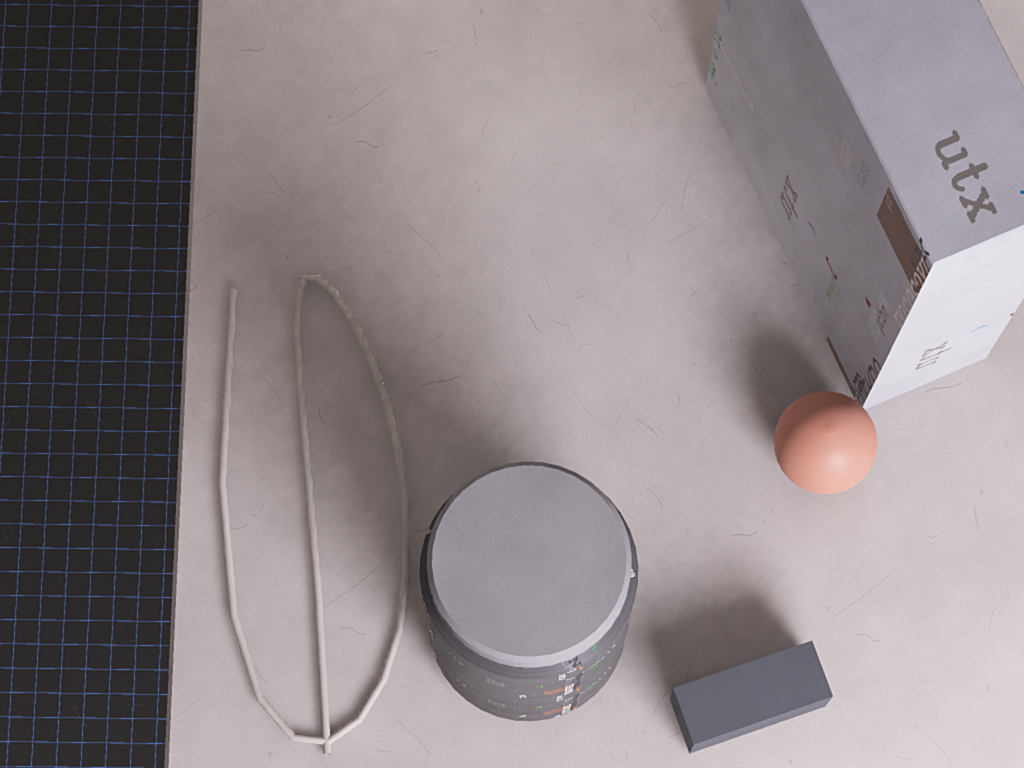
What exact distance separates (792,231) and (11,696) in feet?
2.961

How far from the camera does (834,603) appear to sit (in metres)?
1.157

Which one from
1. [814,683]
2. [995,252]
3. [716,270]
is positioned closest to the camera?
[995,252]

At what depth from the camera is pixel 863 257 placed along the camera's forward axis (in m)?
1.064

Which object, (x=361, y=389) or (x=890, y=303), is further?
(x=361, y=389)

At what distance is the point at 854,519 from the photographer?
3.825 ft

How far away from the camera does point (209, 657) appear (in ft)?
3.777

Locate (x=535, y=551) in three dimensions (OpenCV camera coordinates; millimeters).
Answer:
(9, 61, 1019)

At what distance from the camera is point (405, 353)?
1.184 metres

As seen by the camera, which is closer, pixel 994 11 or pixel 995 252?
pixel 995 252

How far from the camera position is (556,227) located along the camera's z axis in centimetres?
119.8

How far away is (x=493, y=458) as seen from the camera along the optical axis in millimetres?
1173

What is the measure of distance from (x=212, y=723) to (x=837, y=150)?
351mm

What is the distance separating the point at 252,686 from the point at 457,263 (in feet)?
0.660

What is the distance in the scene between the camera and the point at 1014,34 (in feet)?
4.005

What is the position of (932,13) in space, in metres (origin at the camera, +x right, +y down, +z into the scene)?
(0.151, -0.133, 0.998)

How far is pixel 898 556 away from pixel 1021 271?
0.165m

